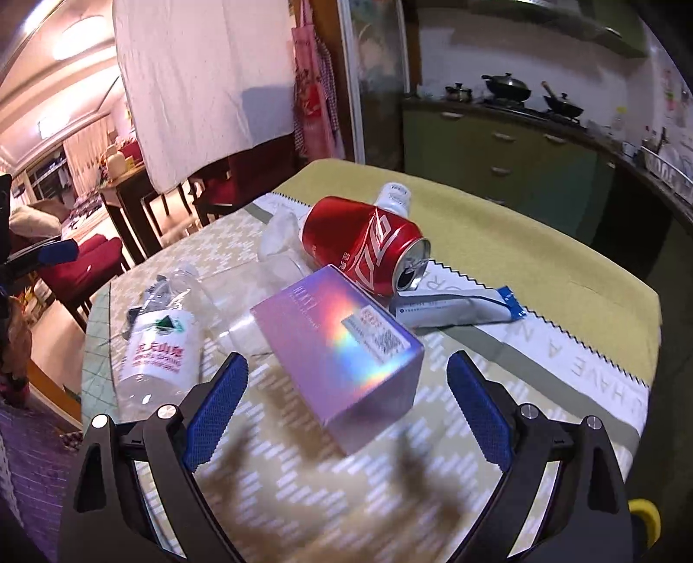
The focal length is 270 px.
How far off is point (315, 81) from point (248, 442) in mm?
1307

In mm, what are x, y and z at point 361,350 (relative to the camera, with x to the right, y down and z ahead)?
(8, 28, 111)

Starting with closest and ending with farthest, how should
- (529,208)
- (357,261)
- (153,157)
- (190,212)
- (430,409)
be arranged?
(430,409)
(357,261)
(153,157)
(529,208)
(190,212)

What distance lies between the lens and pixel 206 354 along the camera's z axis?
0.197 m

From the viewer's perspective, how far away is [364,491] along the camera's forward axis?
0.115m

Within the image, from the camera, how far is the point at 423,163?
1548 mm

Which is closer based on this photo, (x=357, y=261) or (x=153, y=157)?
(x=357, y=261)

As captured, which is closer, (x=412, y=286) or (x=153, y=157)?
(x=412, y=286)

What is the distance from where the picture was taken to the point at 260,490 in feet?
0.385

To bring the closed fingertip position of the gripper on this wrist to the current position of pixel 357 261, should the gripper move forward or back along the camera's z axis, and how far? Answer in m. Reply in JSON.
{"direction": "forward", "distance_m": 0.079}

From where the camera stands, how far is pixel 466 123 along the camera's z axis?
1.226 metres

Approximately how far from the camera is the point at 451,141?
1350mm

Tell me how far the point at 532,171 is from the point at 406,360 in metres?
1.652

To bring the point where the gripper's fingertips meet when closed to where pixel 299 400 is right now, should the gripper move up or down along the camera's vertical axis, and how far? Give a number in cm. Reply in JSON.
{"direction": "down", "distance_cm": 4.0}

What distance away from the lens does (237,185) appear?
1.199m

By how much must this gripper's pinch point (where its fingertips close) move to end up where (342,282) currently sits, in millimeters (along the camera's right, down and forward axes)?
(-2, -38, 13)

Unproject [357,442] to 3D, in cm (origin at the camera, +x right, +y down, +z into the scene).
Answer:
(0.8, 8.5, 12.7)

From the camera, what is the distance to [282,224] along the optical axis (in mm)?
256

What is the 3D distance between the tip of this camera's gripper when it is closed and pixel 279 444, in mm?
75

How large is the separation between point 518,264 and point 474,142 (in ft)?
4.756

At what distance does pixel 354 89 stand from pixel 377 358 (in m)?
1.214

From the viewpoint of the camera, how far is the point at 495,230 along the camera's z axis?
0.267 meters

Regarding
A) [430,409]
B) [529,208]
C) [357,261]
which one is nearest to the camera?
[430,409]

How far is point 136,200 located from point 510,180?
2187 millimetres

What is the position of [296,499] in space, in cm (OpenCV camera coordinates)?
(-2.6, 12.1, 11.3)

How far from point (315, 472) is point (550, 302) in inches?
9.22
